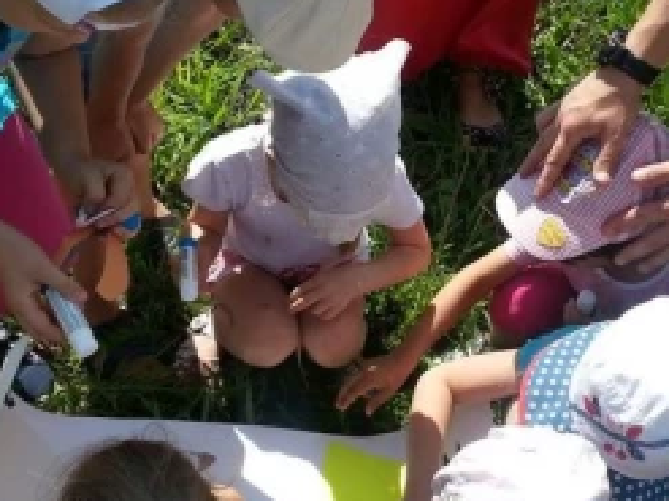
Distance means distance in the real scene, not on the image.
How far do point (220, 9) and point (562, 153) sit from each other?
2.24 ft

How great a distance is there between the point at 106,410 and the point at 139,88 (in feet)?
1.87

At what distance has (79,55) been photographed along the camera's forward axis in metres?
2.45

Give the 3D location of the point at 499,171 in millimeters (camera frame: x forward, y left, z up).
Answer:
(3059, -336, 160)

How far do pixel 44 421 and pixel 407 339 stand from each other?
646mm

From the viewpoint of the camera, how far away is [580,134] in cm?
251

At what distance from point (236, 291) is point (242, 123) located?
50 cm

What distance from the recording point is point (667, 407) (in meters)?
2.00

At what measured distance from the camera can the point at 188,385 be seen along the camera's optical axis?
2.71 m

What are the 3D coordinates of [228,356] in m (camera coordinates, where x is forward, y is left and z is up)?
(2.75, 0.19, -0.19)

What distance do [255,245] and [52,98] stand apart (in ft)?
1.47

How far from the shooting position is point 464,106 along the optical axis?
3.09 metres

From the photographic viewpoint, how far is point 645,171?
2285mm

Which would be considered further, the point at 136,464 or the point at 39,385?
the point at 39,385

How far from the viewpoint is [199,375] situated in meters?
2.71

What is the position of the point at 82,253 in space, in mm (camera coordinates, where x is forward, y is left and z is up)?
(2590, 432, -5)

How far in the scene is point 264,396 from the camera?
2731 mm

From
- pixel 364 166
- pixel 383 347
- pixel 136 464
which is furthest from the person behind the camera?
pixel 383 347

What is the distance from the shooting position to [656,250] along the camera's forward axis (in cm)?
235

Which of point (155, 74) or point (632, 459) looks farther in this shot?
point (155, 74)

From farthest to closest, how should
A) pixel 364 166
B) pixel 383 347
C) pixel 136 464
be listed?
pixel 383 347
pixel 364 166
pixel 136 464

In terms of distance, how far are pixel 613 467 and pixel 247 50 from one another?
4.47 ft
